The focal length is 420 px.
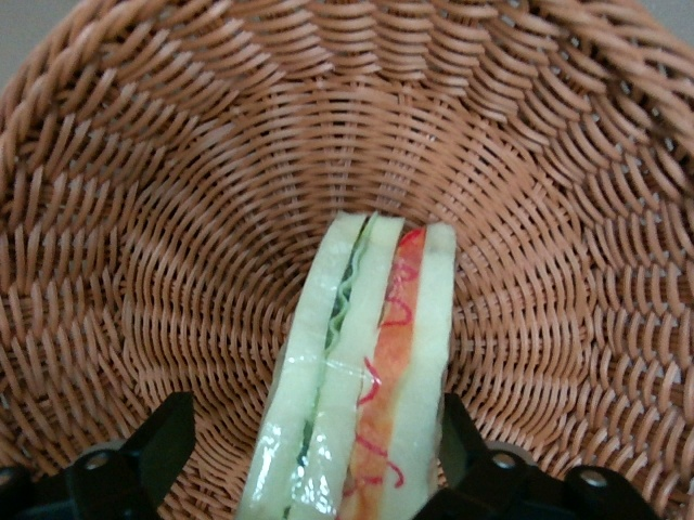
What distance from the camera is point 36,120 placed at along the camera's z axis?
5.61 inches

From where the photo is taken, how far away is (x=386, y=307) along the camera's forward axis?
0.138 metres

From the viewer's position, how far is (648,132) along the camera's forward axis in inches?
5.19

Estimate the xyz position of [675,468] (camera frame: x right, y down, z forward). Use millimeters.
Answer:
(121, 75, 156)

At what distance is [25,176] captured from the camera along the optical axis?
5.96 inches

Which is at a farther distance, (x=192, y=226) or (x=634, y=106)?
(x=192, y=226)

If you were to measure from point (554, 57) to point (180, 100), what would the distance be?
13.4 centimetres

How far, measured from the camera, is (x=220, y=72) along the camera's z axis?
0.157 m

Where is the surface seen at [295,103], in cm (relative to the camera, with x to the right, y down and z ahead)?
(-2.2, -6.5, 16.9)

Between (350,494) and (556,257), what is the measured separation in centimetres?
12.4

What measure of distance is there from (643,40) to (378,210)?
99 millimetres

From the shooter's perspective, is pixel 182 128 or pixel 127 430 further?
pixel 127 430

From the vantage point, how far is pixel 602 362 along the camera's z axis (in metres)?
0.180

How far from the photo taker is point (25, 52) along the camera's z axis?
0.188 meters

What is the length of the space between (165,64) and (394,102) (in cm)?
8.6

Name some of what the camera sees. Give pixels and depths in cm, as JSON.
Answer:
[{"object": "sandwich", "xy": [369, 379], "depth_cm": 12.6}]

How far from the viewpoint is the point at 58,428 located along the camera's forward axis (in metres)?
0.184

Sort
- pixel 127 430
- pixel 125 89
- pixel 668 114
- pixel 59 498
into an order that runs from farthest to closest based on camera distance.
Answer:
pixel 127 430, pixel 125 89, pixel 668 114, pixel 59 498
